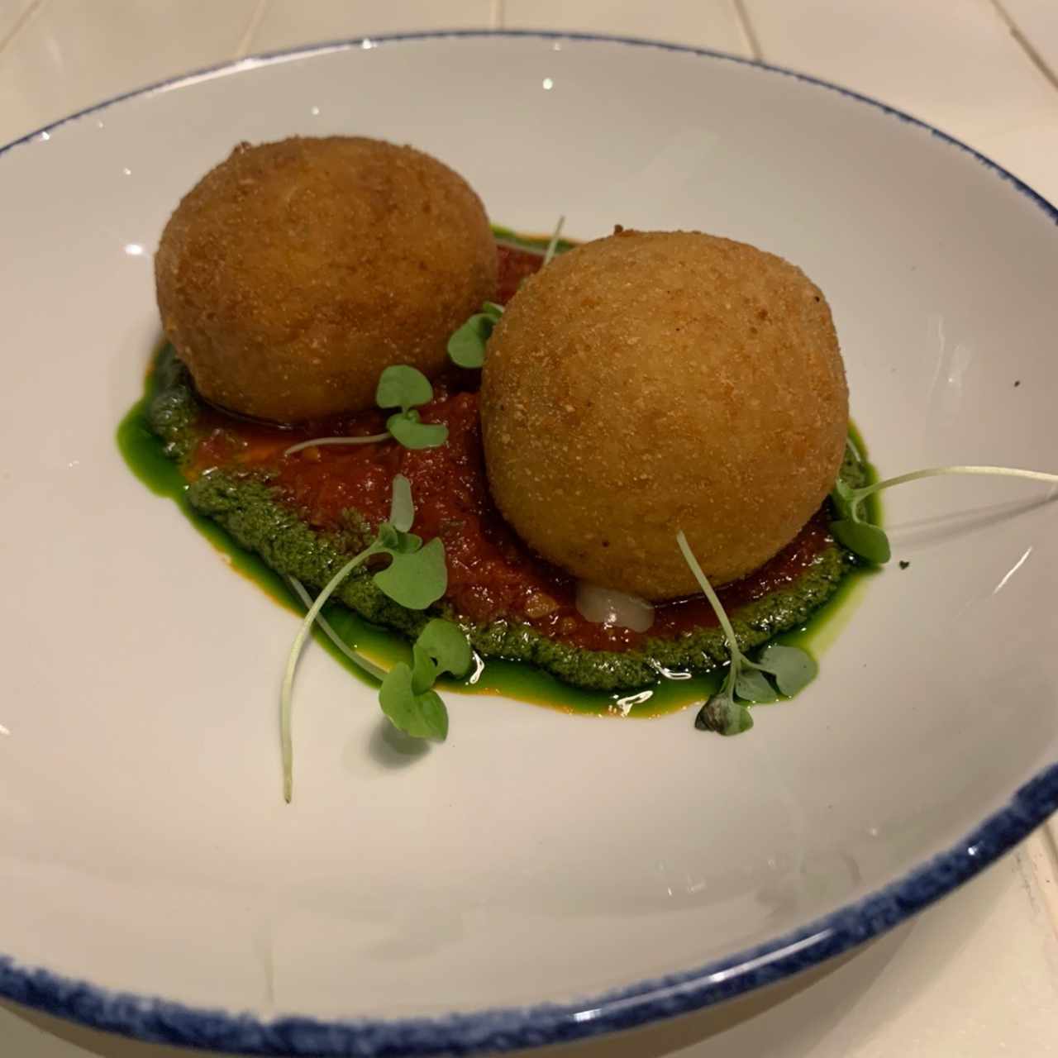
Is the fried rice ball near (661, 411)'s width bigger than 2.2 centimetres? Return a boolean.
true

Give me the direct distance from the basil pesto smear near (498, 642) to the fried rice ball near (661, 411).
about 4.5 centimetres

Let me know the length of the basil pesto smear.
about 11.1 centimetres

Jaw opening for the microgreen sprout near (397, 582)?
about 1.5 centimetres

